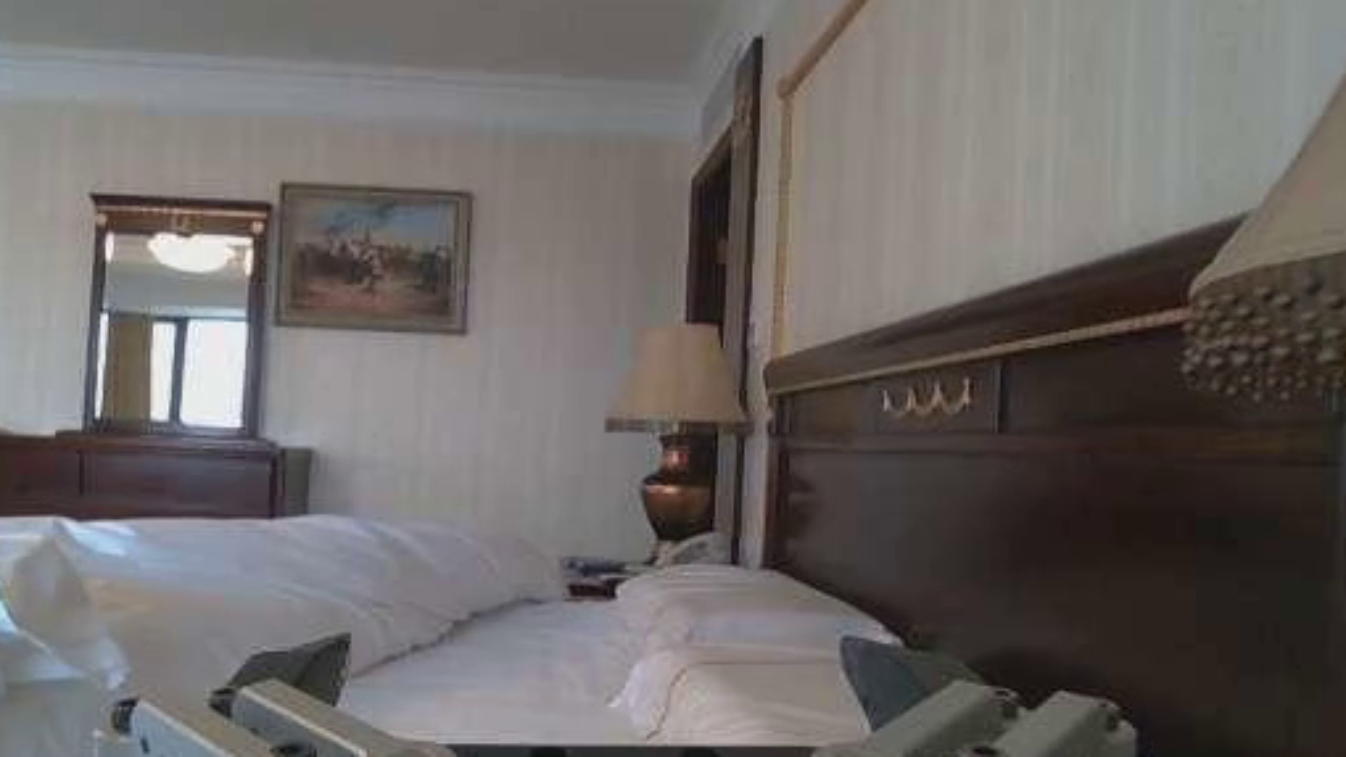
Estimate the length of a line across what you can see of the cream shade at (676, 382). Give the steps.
Real size ≈ 31.6 cm
Edge pixels: (676, 325), (676, 431)
Size in pixels = 431 - 325 = 106 px
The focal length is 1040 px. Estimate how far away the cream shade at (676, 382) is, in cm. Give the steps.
Distance = focal length · real size / size in pixels = 1040 · 31.6 / 106 = 310.0 cm
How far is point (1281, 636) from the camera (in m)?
0.867
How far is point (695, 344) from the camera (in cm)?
297.6
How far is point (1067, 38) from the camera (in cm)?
135.4
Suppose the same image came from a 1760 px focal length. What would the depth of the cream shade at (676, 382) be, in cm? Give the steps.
Distance = focal length · real size / size in pixels = 1760 · 31.6 / 106 = 524.7 cm
